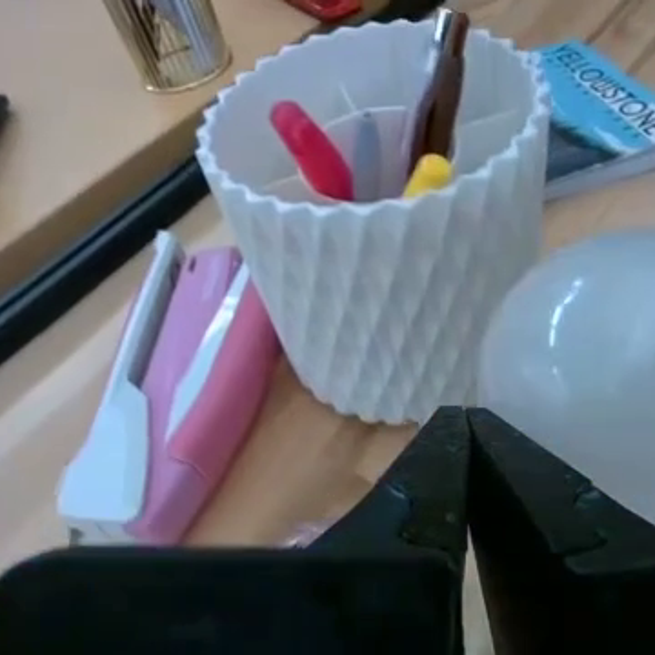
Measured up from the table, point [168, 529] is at 1.6 cm.
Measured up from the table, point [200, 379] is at 3.1 cm.
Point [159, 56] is 2.0 cm above the table.
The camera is 22.2 cm above the table.
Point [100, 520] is 3.2 cm above the table.
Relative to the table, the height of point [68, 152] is 0.0 cm.
